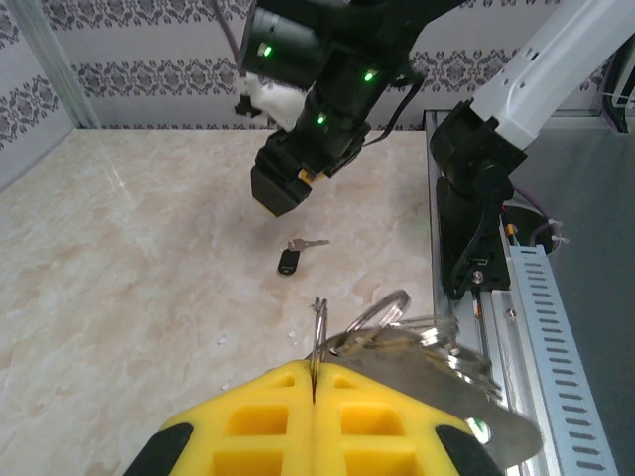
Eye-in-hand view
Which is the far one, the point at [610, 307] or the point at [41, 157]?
the point at [41, 157]
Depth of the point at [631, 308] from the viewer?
0.387 m
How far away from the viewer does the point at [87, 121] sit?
0.859 m
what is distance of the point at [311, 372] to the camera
0.085 m
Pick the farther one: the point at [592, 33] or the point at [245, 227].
the point at [245, 227]
